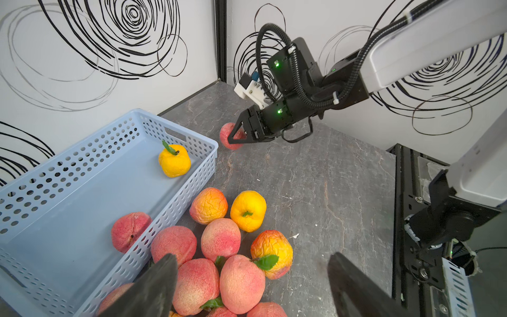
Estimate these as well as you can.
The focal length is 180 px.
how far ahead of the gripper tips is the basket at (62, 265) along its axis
Approx. 12.8 cm.

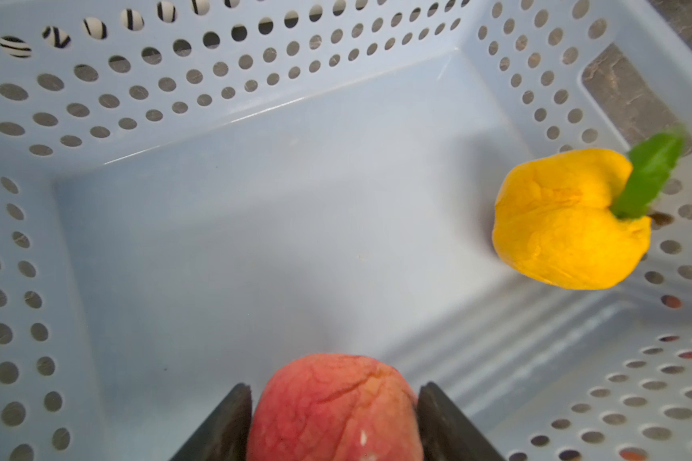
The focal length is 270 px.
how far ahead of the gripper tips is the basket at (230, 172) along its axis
Approx. 10.9 cm.

